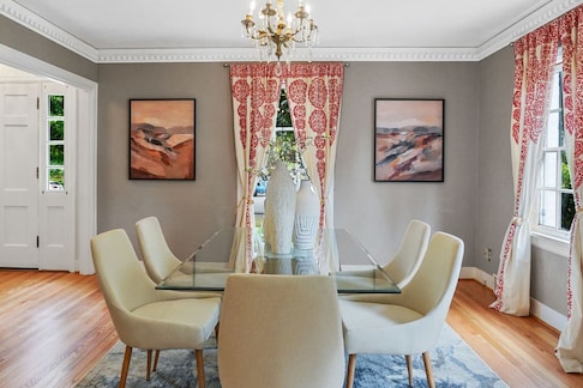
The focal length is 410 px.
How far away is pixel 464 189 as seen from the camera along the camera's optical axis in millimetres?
4656

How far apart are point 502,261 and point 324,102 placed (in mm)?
2353

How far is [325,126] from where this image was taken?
455 centimetres

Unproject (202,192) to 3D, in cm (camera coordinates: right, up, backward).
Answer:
(-102, 2, -468)

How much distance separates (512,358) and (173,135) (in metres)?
3.76

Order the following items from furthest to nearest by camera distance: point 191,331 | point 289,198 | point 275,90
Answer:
point 275,90
point 289,198
point 191,331

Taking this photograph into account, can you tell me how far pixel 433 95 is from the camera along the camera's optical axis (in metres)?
4.60

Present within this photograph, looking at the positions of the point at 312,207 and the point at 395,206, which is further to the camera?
the point at 395,206

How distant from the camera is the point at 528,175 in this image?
359 centimetres

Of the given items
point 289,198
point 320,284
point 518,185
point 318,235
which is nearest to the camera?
point 320,284

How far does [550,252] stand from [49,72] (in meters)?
4.65

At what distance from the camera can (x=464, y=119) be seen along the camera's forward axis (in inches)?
181

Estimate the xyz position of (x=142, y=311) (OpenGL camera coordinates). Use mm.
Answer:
(-819, -644, -2273)

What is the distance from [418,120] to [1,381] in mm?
4235

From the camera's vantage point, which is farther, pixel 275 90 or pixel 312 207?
pixel 275 90

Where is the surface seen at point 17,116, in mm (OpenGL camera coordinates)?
(-3324, 939, -4869)

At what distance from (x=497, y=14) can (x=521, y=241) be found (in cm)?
197

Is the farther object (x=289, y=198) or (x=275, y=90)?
(x=275, y=90)

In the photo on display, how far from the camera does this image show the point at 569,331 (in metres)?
2.78

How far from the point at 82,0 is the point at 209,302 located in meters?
2.60

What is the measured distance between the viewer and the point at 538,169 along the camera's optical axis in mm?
3527

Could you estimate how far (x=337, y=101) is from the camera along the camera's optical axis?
453 cm

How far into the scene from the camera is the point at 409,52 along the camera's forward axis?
452 centimetres
